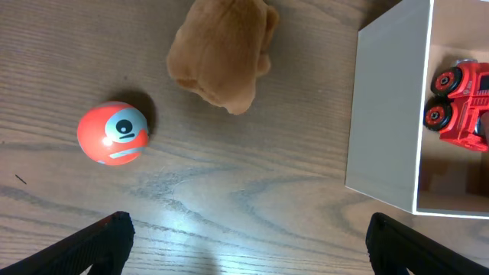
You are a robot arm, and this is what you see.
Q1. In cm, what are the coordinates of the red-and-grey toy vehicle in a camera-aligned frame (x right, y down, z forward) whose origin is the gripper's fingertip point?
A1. (22.8, -6.5, 17.3)

